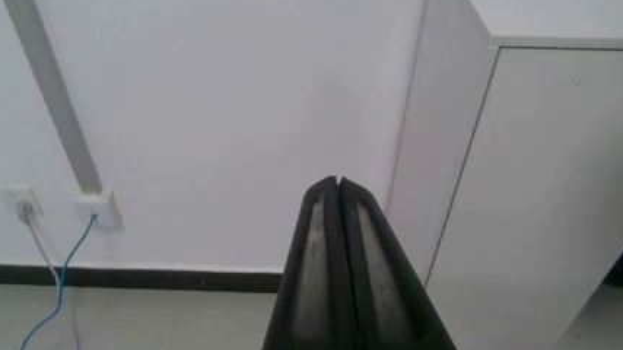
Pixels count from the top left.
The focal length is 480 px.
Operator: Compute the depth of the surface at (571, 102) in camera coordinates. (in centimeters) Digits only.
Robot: 50.2
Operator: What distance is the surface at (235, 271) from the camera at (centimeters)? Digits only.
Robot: 118.2
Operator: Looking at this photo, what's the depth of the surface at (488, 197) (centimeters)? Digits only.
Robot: 58.9
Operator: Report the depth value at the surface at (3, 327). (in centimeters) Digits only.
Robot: 113.6
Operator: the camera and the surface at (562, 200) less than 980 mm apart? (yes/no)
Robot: Yes
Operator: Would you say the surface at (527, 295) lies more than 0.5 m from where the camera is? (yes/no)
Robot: Yes
